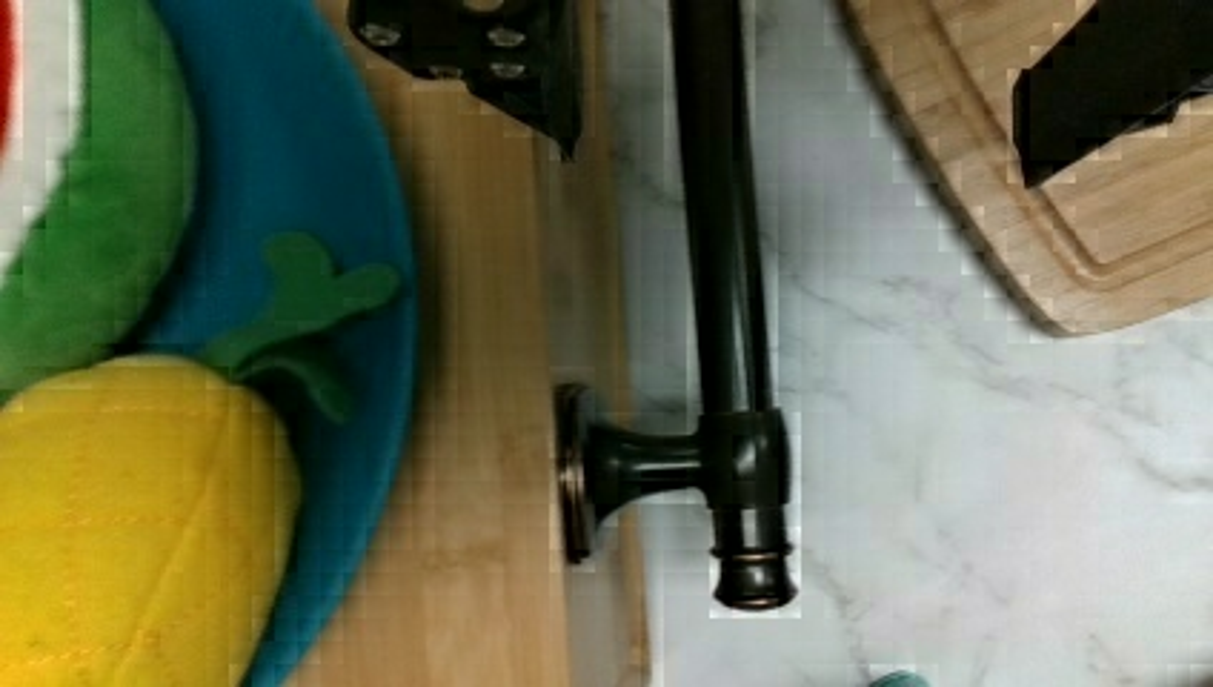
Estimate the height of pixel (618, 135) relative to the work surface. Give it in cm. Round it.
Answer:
About 0 centimetres.
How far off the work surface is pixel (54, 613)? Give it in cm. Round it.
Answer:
About 21 centimetres.
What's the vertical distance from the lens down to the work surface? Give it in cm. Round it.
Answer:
About 35 centimetres.
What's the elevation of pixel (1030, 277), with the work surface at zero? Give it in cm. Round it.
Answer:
About 2 centimetres.
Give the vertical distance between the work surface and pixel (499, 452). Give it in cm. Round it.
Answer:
About 13 centimetres.
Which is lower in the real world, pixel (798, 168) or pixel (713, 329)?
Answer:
Pixel (798, 168).
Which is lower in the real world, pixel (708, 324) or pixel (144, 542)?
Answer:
Pixel (708, 324).
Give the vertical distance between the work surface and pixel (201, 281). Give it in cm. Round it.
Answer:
About 14 centimetres.
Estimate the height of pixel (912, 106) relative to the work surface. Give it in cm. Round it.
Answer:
About 2 centimetres.
